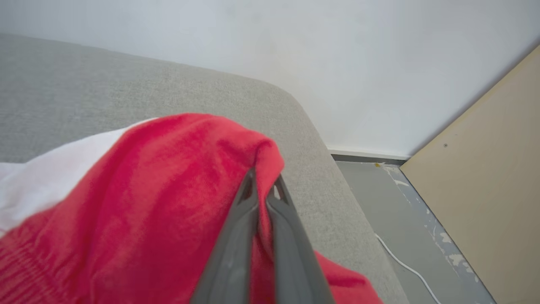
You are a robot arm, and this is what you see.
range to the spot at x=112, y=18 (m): 0.353
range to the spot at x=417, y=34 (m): 0.483
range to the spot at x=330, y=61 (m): 0.498
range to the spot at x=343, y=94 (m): 0.579
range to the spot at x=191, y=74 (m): 0.298
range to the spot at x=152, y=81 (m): 0.248
